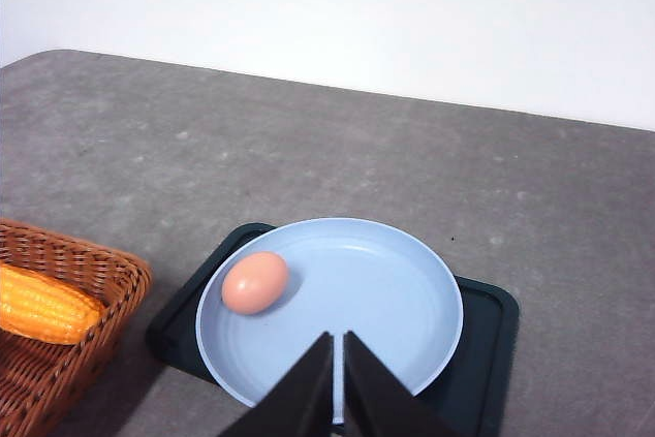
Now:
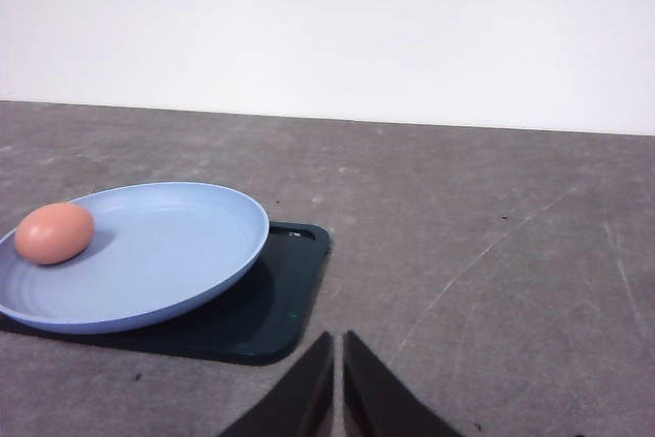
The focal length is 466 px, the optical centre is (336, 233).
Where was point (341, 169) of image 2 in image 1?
[520, 194]
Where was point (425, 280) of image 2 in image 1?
[630, 386]
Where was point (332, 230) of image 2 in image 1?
[517, 292]
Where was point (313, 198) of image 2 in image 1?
[492, 238]
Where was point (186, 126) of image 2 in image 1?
[347, 113]
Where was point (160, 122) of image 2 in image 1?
[321, 105]
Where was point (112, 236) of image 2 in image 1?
[300, 279]
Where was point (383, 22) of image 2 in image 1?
[591, 7]
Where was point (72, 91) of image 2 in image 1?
[235, 60]
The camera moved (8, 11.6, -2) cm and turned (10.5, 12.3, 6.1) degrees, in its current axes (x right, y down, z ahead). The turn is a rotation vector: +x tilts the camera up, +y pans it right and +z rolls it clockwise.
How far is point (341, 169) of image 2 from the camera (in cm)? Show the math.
In image 1: (520, 194)
Lens distortion: small
With the camera's turn undone = (520, 194) rotated by (-10.5, -12.3, -6.1) degrees = (411, 266)
Parallax in y = 266 - 169 = 97 px
Pixels from centre = 266 - 233 = 33 px
Depth = (focal length × move down - pixels from centre × move ahead) / parallax = (466 × 11.6 - 33 × (-2)) / 97 = (5405.6 - (-66)) / 97 = 5471.6 / 97 = 56.4 cm
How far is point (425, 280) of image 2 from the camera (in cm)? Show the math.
In image 1: (630, 386)
Lens distortion: small
With the camera's turn undone = (630, 386) rotated by (-10.5, -12.3, -6.1) degrees = (538, 438)
Parallax in y = 438 - 280 = 158 px
Pixels from centre = 438 - 233 = 205 px
Depth = (focal length × move down - pixels from centre × move ahead) / parallax = (466 × 11.6 - 205 × (-2)) / 158 = (5405.6 - (-410)) / 158 = 5815.6 / 158 = 36.8 cm
